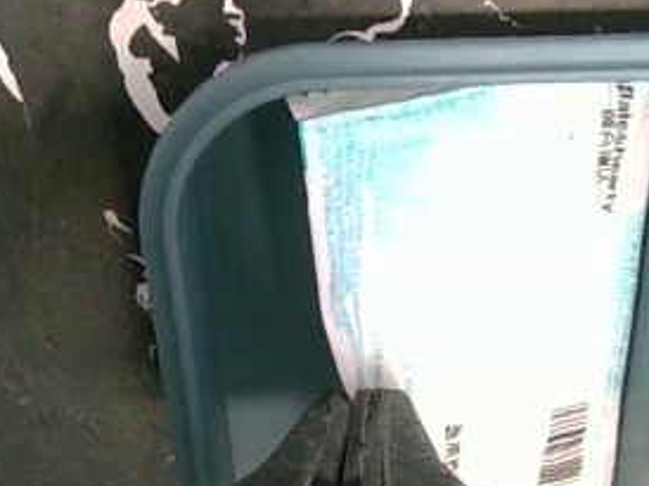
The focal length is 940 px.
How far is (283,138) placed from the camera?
0.14 m

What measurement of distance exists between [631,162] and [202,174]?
68mm

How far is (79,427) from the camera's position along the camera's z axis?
0.17 meters

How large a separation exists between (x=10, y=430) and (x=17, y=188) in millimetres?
45

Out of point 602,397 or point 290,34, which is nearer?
point 290,34

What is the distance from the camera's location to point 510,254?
0.15m

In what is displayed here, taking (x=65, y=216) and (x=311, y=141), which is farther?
(x=65, y=216)

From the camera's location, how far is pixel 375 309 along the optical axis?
0.478ft

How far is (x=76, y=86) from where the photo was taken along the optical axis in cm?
14.4

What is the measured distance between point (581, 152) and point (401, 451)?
6.1cm

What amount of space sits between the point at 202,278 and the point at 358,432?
42mm

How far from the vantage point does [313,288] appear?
156 mm

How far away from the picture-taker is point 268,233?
0.496 ft

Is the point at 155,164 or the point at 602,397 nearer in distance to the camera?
the point at 155,164

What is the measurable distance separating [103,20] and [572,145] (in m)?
0.07

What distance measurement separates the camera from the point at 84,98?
0.14 meters

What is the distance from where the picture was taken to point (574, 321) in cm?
15.7

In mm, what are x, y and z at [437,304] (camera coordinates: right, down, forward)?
(18, 10, 149)

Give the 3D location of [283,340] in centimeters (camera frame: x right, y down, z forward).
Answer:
(-0.7, 1.7, 15.9)

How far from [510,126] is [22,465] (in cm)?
10.5

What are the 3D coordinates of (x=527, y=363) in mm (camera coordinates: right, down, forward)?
(35, 21, 158)
